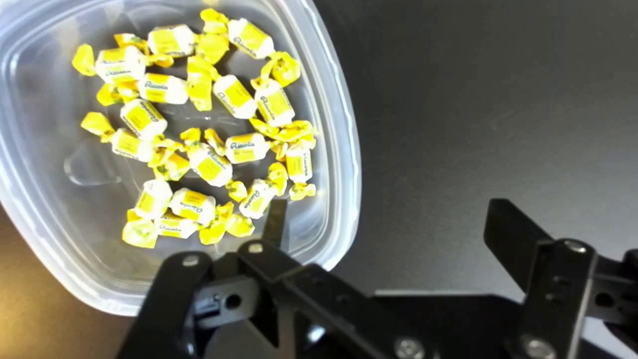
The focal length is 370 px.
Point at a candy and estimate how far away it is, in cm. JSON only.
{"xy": [151, 205], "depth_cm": 25.3}
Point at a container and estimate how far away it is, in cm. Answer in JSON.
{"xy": [70, 183], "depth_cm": 23.3}
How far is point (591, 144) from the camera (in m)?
0.243
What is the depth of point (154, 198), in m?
0.252
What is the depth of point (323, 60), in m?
0.223
